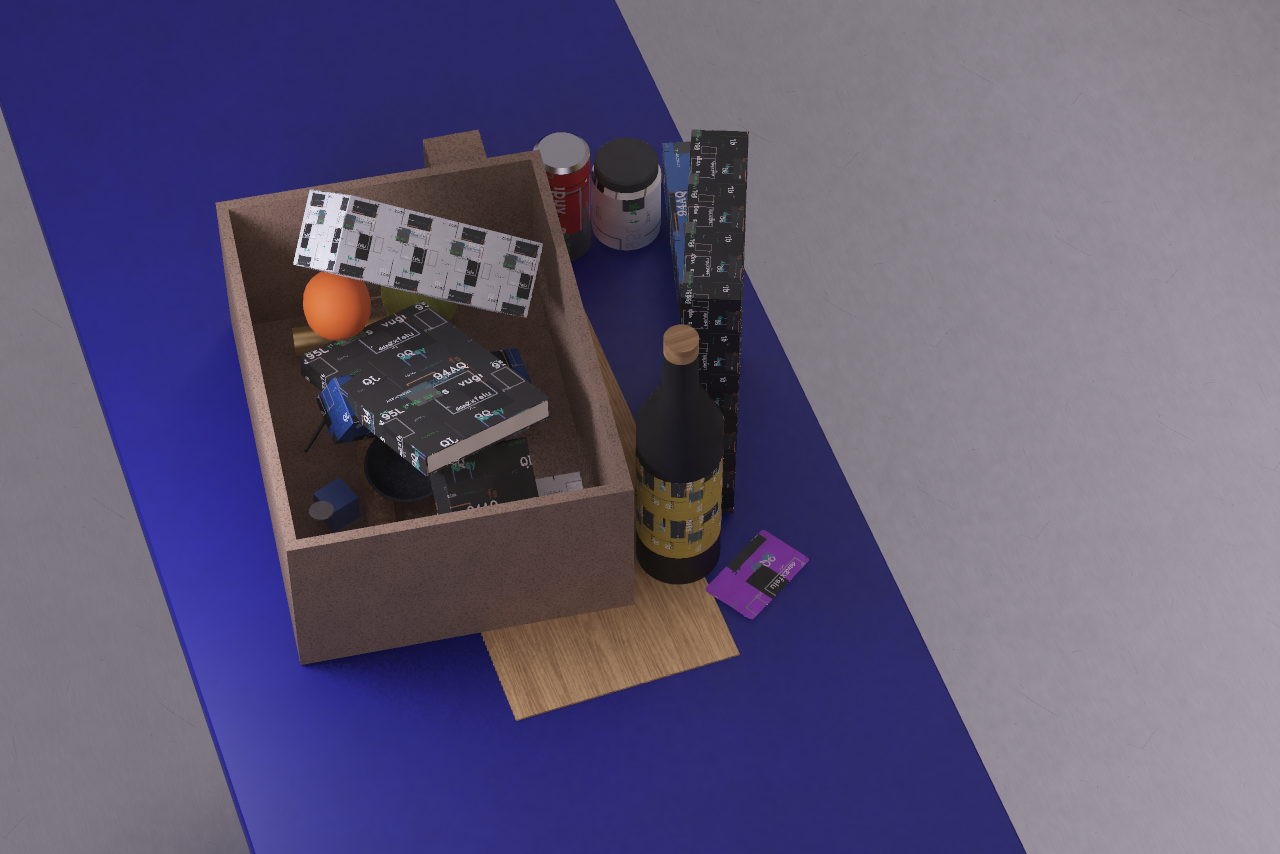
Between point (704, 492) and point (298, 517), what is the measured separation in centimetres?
39.1

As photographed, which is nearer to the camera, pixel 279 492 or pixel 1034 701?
pixel 279 492

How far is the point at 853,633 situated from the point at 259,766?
53.6 centimetres

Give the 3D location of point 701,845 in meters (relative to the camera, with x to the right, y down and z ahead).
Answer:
(0.052, 0.355, 3.205)

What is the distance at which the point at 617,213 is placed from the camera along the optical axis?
11.696ft

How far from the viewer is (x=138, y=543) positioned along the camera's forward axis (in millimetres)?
4531

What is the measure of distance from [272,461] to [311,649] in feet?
0.585

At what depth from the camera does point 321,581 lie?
3.226 metres

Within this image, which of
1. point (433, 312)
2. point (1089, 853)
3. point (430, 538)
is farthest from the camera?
point (1089, 853)

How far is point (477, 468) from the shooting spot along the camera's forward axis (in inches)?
129.79

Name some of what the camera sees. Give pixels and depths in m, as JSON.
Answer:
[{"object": "box", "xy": [417, 253], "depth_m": 3.308}, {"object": "coin", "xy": [321, 510], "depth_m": 3.376}]

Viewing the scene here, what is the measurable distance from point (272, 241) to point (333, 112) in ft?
0.971

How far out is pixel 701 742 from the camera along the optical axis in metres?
3.269

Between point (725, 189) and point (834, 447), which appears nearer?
point (725, 189)

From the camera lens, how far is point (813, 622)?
3347 millimetres

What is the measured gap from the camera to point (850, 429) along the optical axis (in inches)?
182.64

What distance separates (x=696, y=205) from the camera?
10.650 ft

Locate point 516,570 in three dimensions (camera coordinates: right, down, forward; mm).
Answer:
(-107, 125, 3276)
